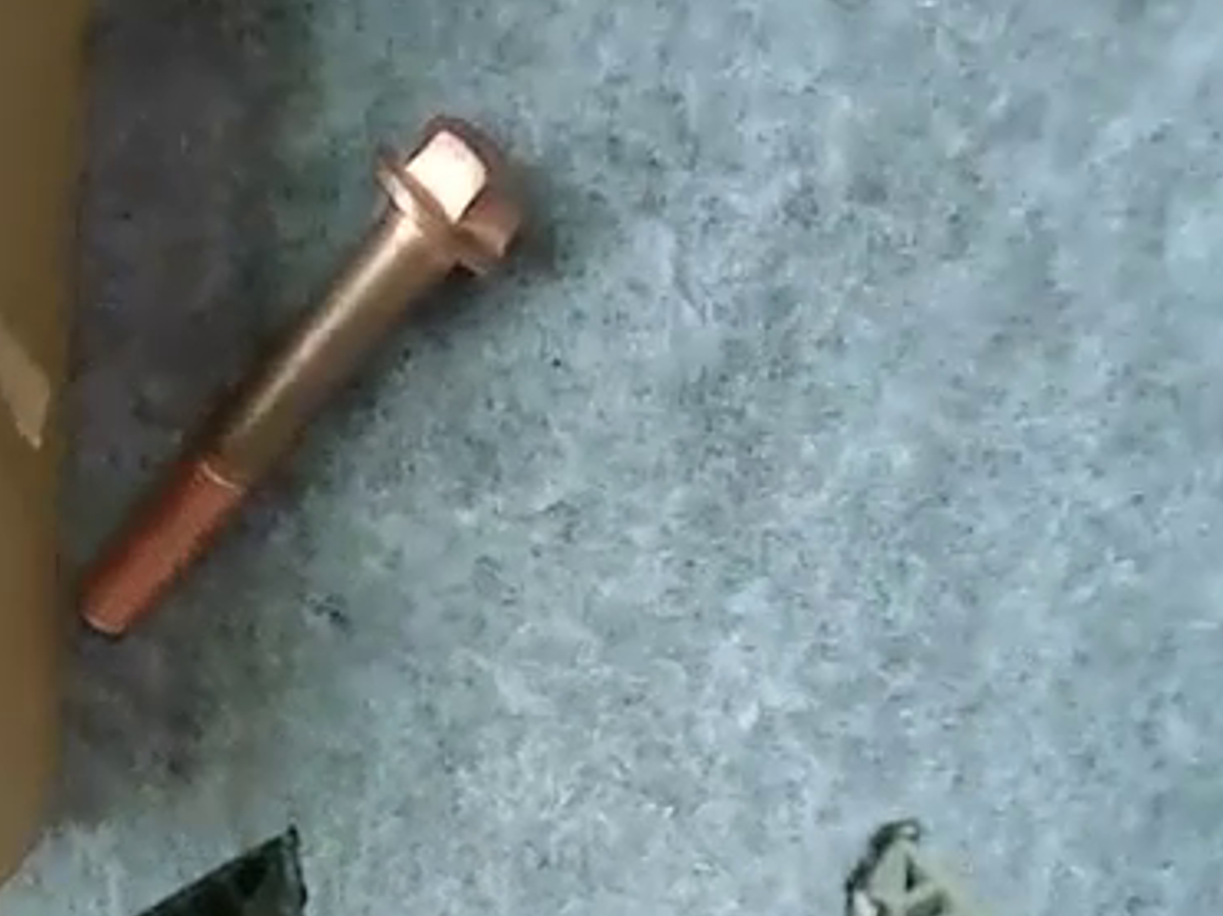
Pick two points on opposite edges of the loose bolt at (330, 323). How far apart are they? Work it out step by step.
Physical size ≈ 6.5 cm
Edges: (114, 534), (499, 159)
Size in pixels = √((499 - 114)² + (534 - 159)²) = 537 px
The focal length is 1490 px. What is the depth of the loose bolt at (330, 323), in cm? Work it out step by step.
Distance = focal length · physical size / size in pixels = 1490 · 6.5 / 537 = 18.0 cm
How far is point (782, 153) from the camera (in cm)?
16.5
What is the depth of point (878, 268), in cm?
16.7
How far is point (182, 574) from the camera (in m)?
0.192
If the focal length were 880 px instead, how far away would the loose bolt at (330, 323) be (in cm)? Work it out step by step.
Distance = focal length · physical size / size in pixels = 880 · 6.5 / 537 = 10.7 cm
